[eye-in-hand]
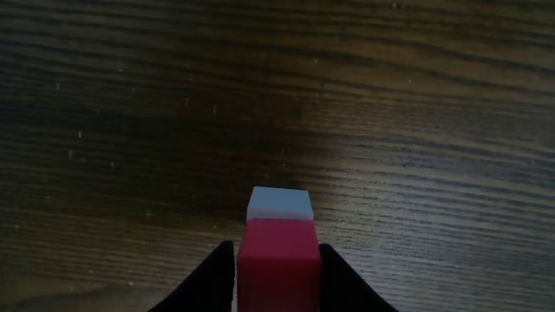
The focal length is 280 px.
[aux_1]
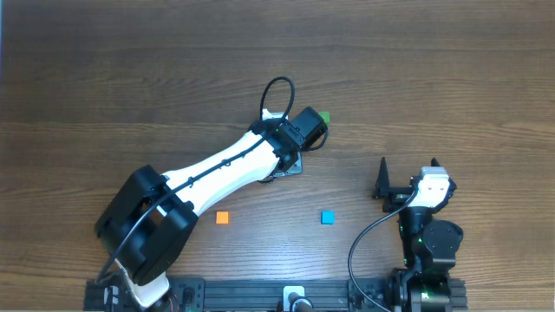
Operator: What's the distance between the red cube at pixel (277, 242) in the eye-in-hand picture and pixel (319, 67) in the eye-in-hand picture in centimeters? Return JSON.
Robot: {"value_cm": 7.7}
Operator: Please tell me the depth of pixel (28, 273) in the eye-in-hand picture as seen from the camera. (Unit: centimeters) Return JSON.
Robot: {"value_cm": 14.8}
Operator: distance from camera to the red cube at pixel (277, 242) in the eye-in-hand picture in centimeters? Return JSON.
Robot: {"value_cm": 8.9}
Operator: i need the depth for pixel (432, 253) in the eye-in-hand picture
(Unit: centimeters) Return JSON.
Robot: {"value_cm": 13.8}
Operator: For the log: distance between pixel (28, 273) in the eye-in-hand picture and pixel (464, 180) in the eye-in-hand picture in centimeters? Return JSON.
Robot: {"value_cm": 22.6}
